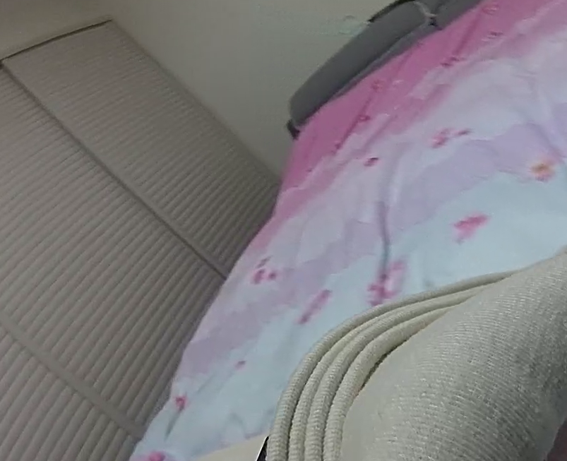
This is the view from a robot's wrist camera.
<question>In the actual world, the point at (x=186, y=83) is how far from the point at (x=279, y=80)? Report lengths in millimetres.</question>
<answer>approx 630 mm</answer>
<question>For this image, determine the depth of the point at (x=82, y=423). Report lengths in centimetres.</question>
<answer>Roughly 129.7 cm.</answer>
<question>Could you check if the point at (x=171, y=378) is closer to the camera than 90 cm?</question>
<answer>No.</answer>
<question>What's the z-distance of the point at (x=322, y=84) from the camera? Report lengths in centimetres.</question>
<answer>It's roughly 208.7 cm from the lens.</answer>
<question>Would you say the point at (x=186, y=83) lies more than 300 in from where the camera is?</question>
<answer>No.</answer>
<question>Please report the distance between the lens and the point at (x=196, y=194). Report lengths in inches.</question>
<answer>It's about 88.8 in away.</answer>
